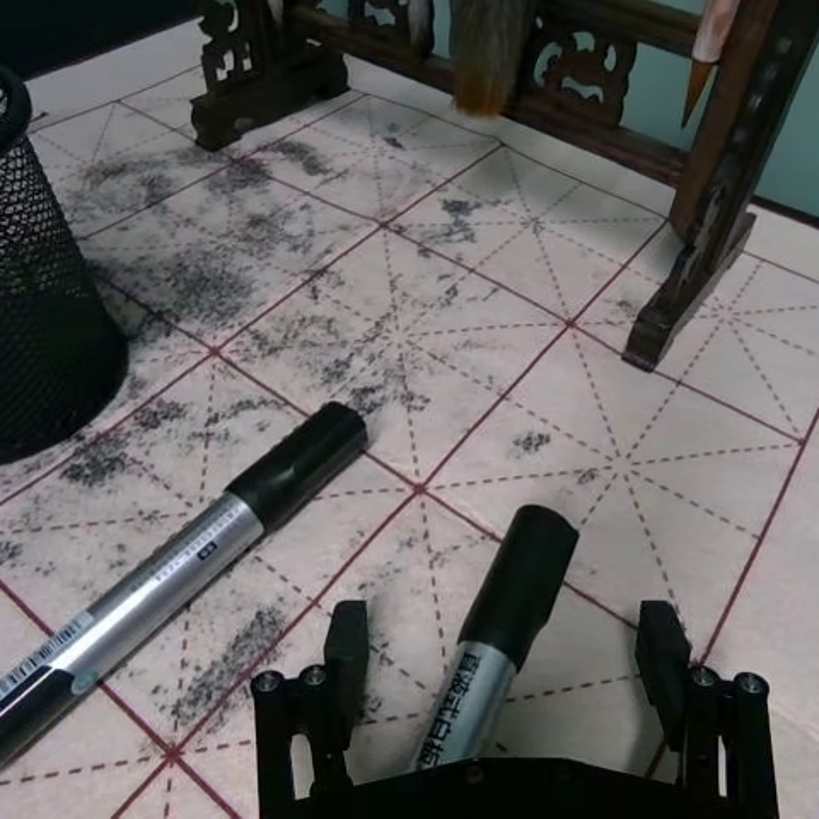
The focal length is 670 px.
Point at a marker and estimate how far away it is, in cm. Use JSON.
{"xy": [60, 673], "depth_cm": 16.6}
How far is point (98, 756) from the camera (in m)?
0.166
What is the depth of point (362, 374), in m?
0.254
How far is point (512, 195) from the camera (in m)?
0.335
